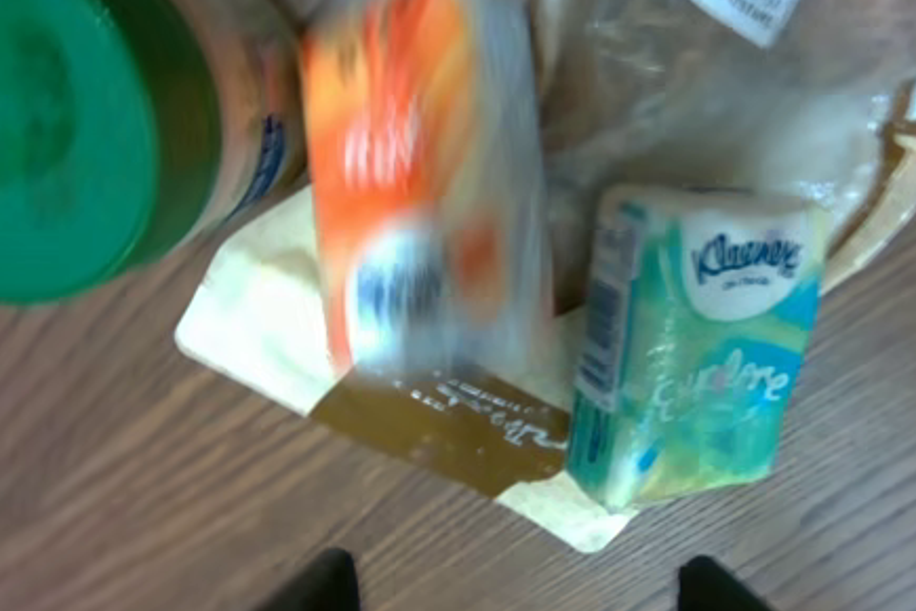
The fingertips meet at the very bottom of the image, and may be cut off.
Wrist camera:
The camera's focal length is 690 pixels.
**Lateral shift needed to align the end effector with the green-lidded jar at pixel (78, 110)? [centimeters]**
7 left

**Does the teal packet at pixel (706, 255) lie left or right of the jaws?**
right

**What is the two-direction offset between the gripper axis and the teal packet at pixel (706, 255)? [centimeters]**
4 right / 3 up

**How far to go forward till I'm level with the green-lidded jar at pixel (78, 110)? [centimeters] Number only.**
4

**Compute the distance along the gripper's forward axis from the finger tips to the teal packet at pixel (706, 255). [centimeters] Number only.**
7

